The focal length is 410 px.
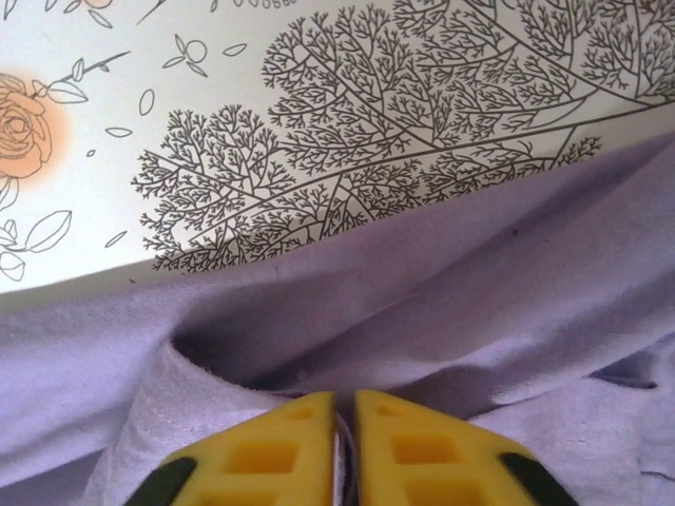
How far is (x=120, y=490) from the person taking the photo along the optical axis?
0.122 metres

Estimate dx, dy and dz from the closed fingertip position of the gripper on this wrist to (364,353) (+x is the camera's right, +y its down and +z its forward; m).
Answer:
(0.005, -0.008, 0.020)

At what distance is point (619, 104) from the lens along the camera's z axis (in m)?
0.103

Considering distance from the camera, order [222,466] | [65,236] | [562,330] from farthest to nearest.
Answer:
[65,236], [562,330], [222,466]

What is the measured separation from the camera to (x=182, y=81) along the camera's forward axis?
0.369 ft

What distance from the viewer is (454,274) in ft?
0.368

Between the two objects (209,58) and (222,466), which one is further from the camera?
(209,58)

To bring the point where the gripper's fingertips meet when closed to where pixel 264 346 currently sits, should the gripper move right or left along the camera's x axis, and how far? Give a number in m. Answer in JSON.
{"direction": "left", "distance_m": 0.023}

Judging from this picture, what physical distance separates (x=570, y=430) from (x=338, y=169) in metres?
0.096

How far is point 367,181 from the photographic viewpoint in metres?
0.114

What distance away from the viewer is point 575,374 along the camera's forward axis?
0.100 meters

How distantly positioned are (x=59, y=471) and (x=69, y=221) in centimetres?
8.9

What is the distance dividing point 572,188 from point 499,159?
1.9cm

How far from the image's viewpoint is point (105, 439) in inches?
5.27

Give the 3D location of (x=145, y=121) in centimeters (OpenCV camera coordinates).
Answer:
(-5.6, -3.7, 11.6)

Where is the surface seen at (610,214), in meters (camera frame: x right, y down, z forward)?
(0.064, -0.009, 0.096)

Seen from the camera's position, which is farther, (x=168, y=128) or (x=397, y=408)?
(x=168, y=128)

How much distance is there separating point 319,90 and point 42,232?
9.7 cm

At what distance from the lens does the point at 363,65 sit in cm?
10.7

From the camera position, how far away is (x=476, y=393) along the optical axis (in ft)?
0.346

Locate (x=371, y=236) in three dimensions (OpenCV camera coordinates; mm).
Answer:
(8, -4, 110)

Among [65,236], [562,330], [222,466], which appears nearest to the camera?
[222,466]

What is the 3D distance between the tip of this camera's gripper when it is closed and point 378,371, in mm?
17

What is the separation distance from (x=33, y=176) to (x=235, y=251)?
2.60 inches

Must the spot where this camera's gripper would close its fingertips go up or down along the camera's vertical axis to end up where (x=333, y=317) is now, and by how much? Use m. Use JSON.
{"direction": "up", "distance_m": 0.017}

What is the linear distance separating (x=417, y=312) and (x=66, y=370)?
0.346 feet
